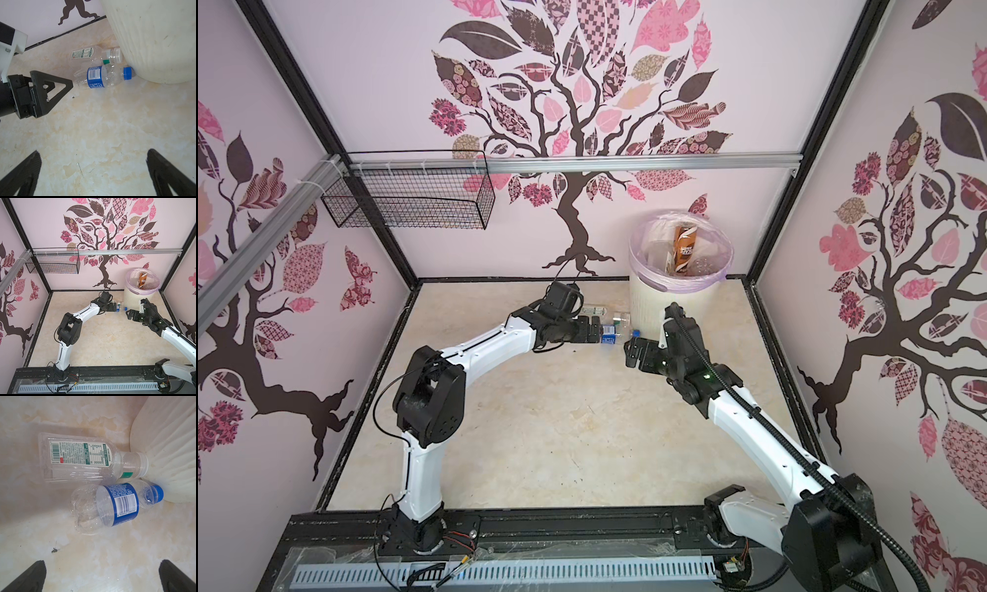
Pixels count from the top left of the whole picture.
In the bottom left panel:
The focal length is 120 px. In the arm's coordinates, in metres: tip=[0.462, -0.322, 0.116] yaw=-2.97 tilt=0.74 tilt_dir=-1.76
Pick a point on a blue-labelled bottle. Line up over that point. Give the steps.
Blue-labelled bottle: pixel (114, 504)
Spot straight below the gripper: (80, 548)
Error right in the picture ~ 0.032 m
Error up in the picture ~ 0.056 m
Picture right, in the arm's axes = (cos(yaw), sin(yaw)) = (cos(-2.97), sin(-2.97)) = (-0.985, -0.171)
Picture up, in the arm's axes = (-sin(yaw), cos(yaw)) = (0.171, -0.985)
Move = error right * picture right + error up * picture up = 0.032 * (-0.985, -0.171) + 0.056 * (0.171, -0.985) = (-0.022, -0.061) m
Target = tip + move = (0.462, -0.322) + (-0.022, -0.061) = (0.440, -0.383) m
Distance to move = sqrt((-0.022)**2 + (-0.061)**2) = 0.065 m
Lined up already (within 0.02 m)? 0.065 >= 0.02, so no
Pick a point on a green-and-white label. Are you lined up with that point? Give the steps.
Green-and-white label: pixel (80, 457)
Spot straight below the gripper: (80, 548)
Error right in the picture ~ -0.014 m
Error up in the picture ~ 0.106 m
Picture right, in the arm's axes = (cos(yaw), sin(yaw)) = (cos(-2.97), sin(-2.97)) = (-0.985, -0.171)
Picture up, in the arm's axes = (-sin(yaw), cos(yaw)) = (0.171, -0.985)
Move = error right * picture right + error up * picture up = -0.014 * (-0.985, -0.171) + 0.106 * (0.171, -0.985) = (0.032, -0.102) m
Target = tip + move = (0.462, -0.322) + (0.032, -0.102) = (0.494, -0.424) m
Distance to move = sqrt(0.032**2 + (-0.102)**2) = 0.107 m
Lined up (within 0.02 m)? 0.107 >= 0.02, so no
